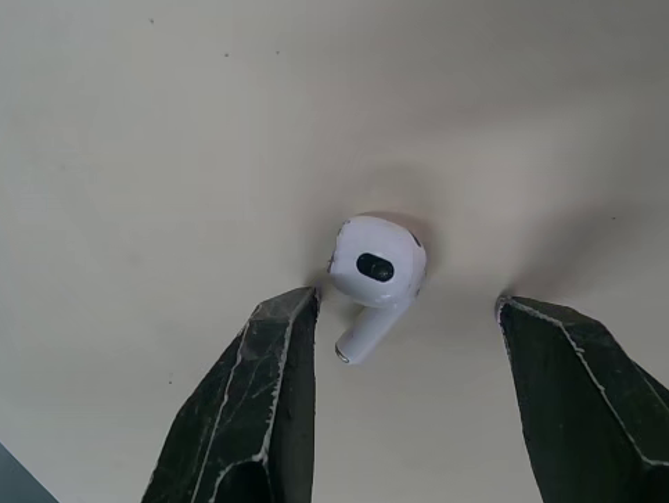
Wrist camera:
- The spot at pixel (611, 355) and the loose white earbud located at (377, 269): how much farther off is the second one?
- 1.1 inches
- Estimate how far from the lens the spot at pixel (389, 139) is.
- 3.7 inches
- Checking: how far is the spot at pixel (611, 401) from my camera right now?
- 2.6 inches
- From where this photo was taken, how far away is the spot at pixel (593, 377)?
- 2.7 inches
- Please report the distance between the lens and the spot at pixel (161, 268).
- 4.7 inches
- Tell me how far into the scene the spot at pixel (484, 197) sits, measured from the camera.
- 3.7 inches
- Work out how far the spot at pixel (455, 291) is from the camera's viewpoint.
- 4.1 inches
